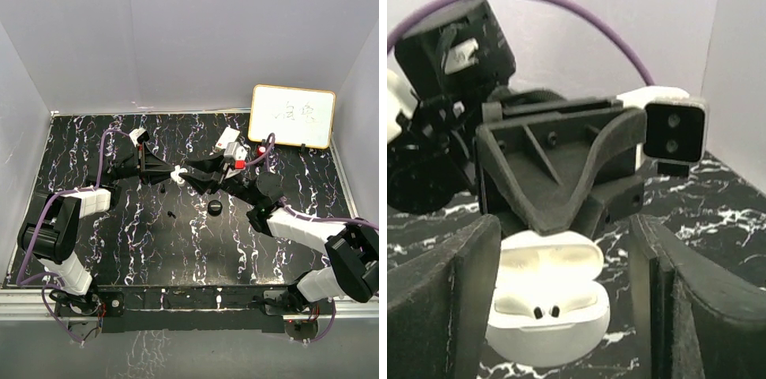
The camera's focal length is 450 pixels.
Query: Estimate the left/right move needed to align the gripper with the white charging case at (548, 320).
Result: left 7 mm
Query: Compute the depth of the white charging case at (548, 320) in camera coordinates.
(A) 163 mm
(B) 588 mm
(C) 309 mm
Result: A
